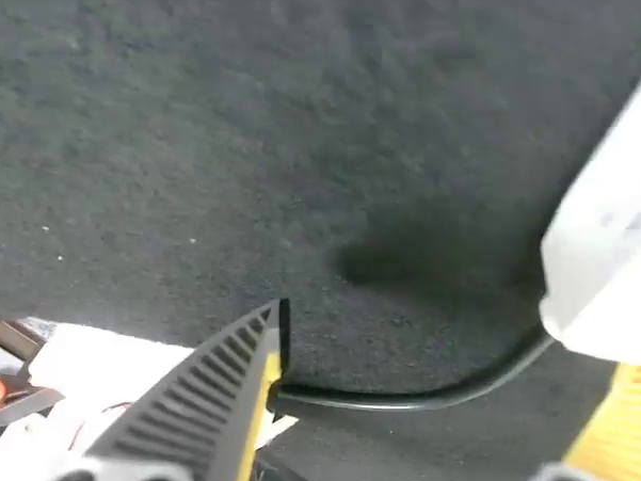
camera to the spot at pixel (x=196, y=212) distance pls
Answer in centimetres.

Around 12.7 cm.

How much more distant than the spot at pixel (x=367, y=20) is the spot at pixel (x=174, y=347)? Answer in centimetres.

Around 10.3 cm.

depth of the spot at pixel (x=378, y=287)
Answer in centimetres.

Around 13.5 cm.

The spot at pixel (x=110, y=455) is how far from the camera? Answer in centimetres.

Around 7.6 cm.

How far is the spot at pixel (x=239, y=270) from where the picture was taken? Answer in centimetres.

Around 14.2 cm.

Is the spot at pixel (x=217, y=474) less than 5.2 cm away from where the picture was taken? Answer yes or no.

No.

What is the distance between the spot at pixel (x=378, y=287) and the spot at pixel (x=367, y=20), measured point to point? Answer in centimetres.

Around 7.3 cm.

